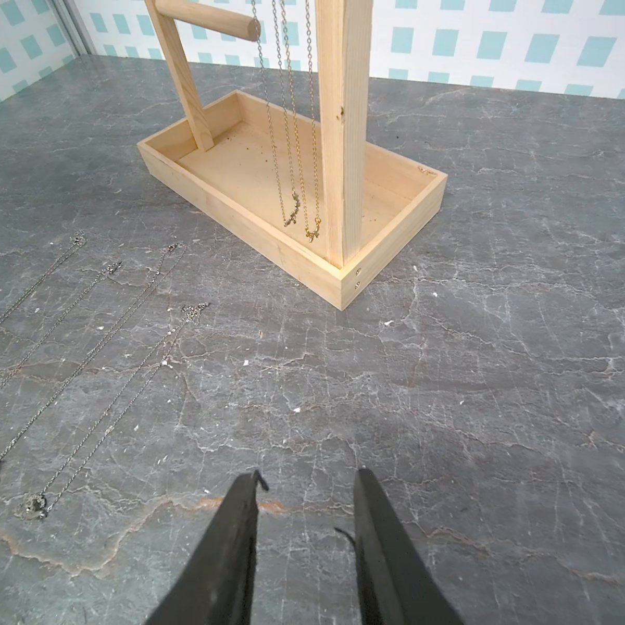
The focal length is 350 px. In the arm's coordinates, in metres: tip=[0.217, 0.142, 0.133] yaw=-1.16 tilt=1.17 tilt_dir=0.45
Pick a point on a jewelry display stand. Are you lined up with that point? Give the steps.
Jewelry display stand: pixel (209, 157)
Going straight down, the gripper lands at: (326, 562)
Error right in the image ≈ -0.133 m
Error up in the image ≈ 0.387 m
Image right, in the arm's axes = (cos(yaw), sin(yaw)) = (cos(-1.16), sin(-1.16)) = (0.399, -0.917)
Image up, in the arm's axes = (-sin(yaw), cos(yaw)) = (0.917, 0.399)
Move = error right × image right + error up × image up = -0.133 × (0.399, -0.917) + 0.387 × (0.917, 0.399) = (0.302, 0.276) m
New position = tip + move = (0.217, 0.142) + (0.302, 0.276) = (0.519, 0.418) m
Distance to move = √(0.302² + 0.276²) = 0.409 m
Lined up (within 0.02 m)? 0.409 ≥ 0.02, so no
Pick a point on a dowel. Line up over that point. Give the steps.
Dowel: pixel (237, 24)
Going straight down, the gripper lands at: (326, 562)
Error right in the image ≈ -0.055 m
Error up in the image ≈ 0.319 m
Image right, in the arm's axes = (cos(yaw), sin(yaw)) = (cos(-1.16), sin(-1.16)) = (0.399, -0.917)
Image up, in the arm's axes = (-sin(yaw), cos(yaw)) = (0.917, 0.399)
Move = error right × image right + error up × image up = -0.055 × (0.399, -0.917) + 0.319 × (0.917, 0.399) = (0.271, 0.178) m
New position = tip + move = (0.217, 0.142) + (0.271, 0.178) = (0.488, 0.320) m
Distance to move = √(0.271² + 0.178²) = 0.324 m
Lined up before the move (within 0.02 m)? 0.324 ≥ 0.02, so no
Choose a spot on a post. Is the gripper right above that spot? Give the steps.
Post: pixel (348, 79)
Going straight down, the gripper lands at: (326, 562)
Error right in the image ≈ 0.025 m
Error up in the image ≈ 0.177 m
Image right, in the arm's axes = (cos(yaw), sin(yaw)) = (cos(-1.16), sin(-1.16)) = (0.399, -0.917)
Image up, in the arm's axes = (-sin(yaw), cos(yaw)) = (0.917, 0.399)
Move = error right × image right + error up × image up = 0.025 × (0.399, -0.917) + 0.177 × (0.917, 0.399) = (0.172, 0.048) m
New position = tip + move = (0.217, 0.142) + (0.172, 0.048) = (0.389, 0.190) m
Distance to move = √(0.172² + 0.048²) = 0.179 m
Lined up (within 0.02 m)? 0.179 ≥ 0.02, so no
